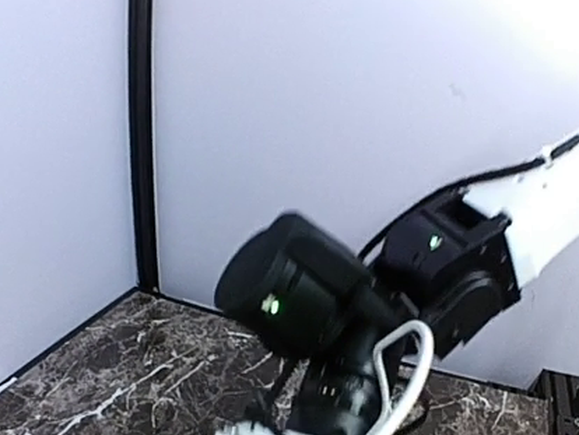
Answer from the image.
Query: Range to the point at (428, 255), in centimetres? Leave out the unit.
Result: 26.8
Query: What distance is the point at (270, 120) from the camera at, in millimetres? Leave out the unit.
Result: 724
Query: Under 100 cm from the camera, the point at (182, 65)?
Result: yes
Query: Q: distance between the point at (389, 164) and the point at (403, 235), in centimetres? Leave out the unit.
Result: 39.9
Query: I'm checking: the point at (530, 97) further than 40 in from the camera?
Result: no
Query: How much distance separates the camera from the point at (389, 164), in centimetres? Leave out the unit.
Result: 67.5
